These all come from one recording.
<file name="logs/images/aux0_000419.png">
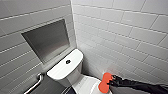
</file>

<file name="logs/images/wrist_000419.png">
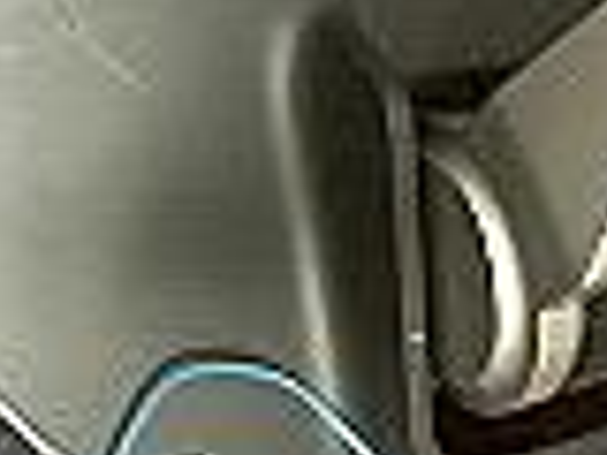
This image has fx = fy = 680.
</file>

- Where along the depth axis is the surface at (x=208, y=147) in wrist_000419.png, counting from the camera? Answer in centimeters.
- 28.9 cm
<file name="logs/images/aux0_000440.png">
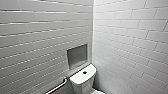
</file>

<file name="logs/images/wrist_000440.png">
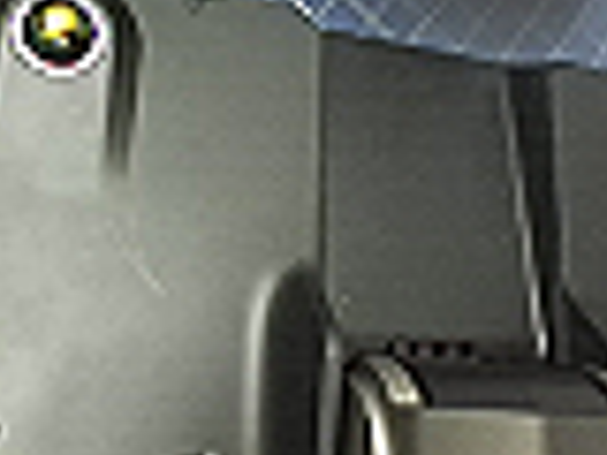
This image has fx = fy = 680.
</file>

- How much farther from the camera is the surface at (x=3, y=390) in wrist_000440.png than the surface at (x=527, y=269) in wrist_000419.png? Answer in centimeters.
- 12.4 cm
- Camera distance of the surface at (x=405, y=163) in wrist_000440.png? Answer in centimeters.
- 52.4 cm
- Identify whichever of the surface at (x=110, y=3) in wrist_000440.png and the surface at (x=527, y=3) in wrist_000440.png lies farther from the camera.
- The surface at (x=527, y=3) in wrist_000440.png
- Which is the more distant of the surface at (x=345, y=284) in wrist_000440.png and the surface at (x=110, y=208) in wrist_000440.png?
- The surface at (x=345, y=284) in wrist_000440.png
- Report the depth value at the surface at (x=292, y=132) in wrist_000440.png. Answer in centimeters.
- 45.9 cm
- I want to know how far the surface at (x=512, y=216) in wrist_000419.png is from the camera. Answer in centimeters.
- 24.2 cm
